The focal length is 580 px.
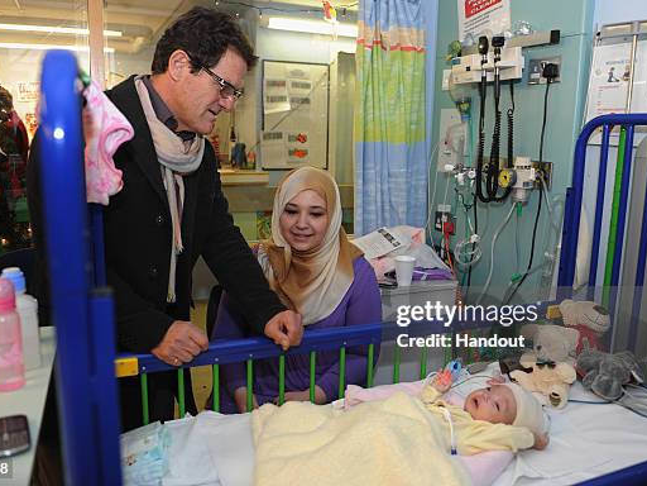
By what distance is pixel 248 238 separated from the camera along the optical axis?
4.17 meters

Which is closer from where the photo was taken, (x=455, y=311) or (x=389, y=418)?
(x=389, y=418)

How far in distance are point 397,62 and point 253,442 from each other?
2399 millimetres

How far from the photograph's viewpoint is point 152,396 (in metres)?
1.83

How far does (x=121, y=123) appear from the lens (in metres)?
1.30

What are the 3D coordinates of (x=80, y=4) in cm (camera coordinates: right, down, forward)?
(-150, -147, 355)

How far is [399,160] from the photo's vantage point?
132 inches

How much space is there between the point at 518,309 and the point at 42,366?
1.62m

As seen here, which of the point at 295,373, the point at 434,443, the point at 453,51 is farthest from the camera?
the point at 453,51

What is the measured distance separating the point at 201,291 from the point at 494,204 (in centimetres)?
228

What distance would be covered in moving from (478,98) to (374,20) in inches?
28.0

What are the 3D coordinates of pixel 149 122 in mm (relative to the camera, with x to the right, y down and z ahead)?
(-486, -338, 1617)

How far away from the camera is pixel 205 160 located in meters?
1.87

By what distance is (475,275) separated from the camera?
323 cm

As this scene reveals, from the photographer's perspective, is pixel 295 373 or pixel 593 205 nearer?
pixel 295 373

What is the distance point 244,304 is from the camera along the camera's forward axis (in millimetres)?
1858

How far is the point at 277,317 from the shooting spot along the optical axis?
1.73m

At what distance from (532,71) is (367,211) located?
113cm

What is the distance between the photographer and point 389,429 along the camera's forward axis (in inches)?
54.0

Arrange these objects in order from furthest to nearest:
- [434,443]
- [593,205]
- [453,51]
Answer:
[453,51] → [593,205] → [434,443]

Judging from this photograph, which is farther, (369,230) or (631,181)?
(369,230)

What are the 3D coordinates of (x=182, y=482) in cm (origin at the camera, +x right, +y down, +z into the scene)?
(-34, 58, 140)

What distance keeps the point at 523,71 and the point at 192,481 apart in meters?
2.32
